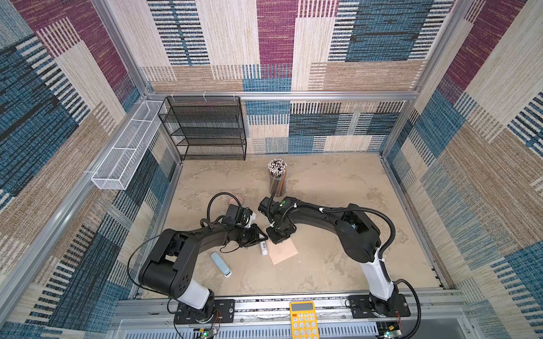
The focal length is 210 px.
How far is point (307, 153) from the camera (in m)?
1.256
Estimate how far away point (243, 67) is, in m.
0.875
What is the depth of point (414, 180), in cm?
101.3
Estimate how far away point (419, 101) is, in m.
0.966
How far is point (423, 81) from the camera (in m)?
0.905
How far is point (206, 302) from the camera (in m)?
0.649
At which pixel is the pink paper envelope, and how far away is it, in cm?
(280, 252), 87.7 cm
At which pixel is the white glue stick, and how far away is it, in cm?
(263, 246), 86.2 cm
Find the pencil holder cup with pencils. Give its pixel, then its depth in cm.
(277, 167), 92.2 cm
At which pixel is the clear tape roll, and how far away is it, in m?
(235, 201), 0.883 m
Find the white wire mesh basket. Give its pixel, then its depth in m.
(147, 117), 0.911 m
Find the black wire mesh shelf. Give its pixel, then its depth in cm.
(200, 128), 111.4 cm
